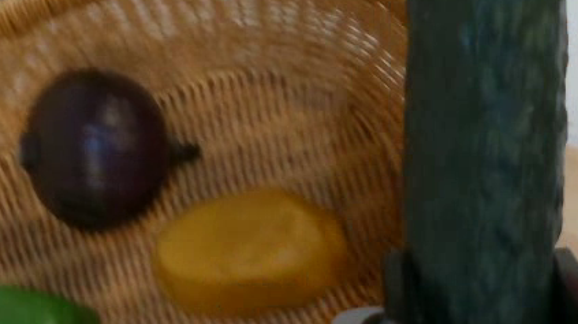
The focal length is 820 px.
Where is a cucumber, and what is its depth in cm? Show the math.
Position in the image: (487, 55)
Edges: (406, 123), (565, 127)
Span in the image = √((565 - 406)² + (127 - 123)²) = 159 px
Real span ≈ 3.1 cm
Depth = focal length × real span / span in the image = 820 × 3.1 / 159 = 16.0 cm
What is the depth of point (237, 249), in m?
0.373
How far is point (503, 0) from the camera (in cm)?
15.1
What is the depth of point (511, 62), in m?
0.152
